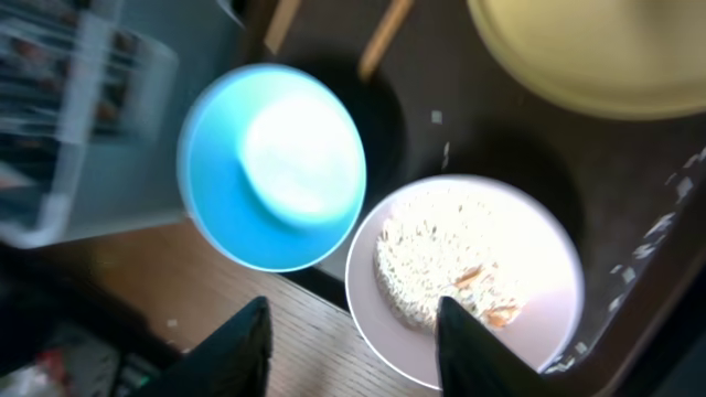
The actual distance between the surface at 512,142 and the surface at 664,300 is close to 11.9 centimetres.
From where the picture was taken, the surface at 676,57 is about 18.8 centimetres away.
The surface at 664,300 sits 19.6 centimetres from the camera.
The extra depth of the surface at 512,142 over the surface at 99,105 is 2.9 centimetres.
The estimated distance from the surface at 167,125 to the surface at 464,333 is 22.0 centimetres.
Out of the surface at 159,77 and the surface at 464,333, the one further from the camera is the surface at 159,77.
A string stretched from the surface at 676,57 to the surface at 159,77 would measure 28.6 centimetres.
By my estimate, the surface at 167,125 is 22.8 centimetres from the camera.
